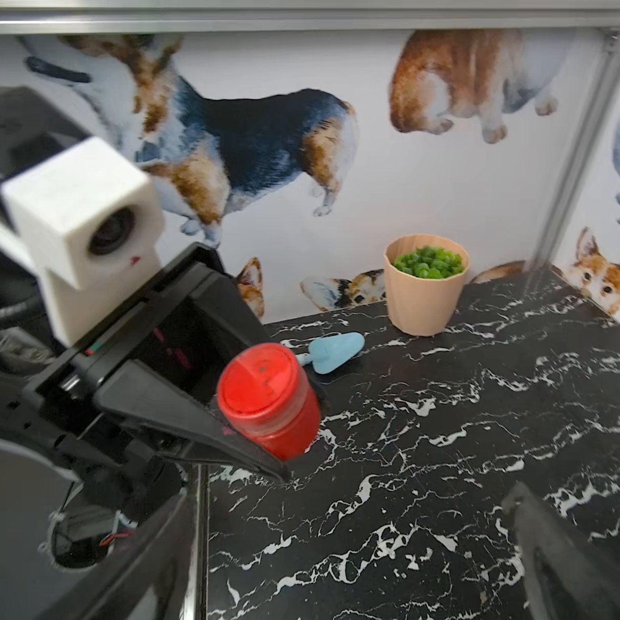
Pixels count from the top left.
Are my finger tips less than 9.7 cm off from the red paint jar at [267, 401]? yes
